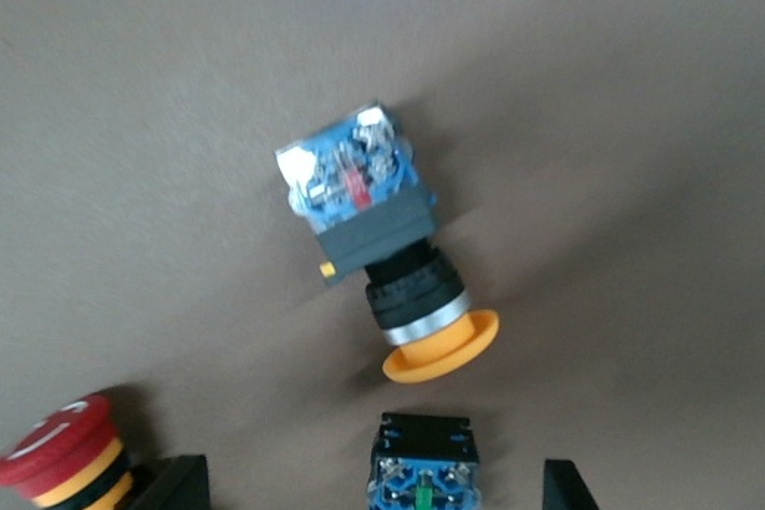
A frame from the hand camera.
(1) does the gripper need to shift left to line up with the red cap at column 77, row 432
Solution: Yep.
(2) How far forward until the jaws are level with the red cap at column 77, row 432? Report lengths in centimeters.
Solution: 1.7 cm.
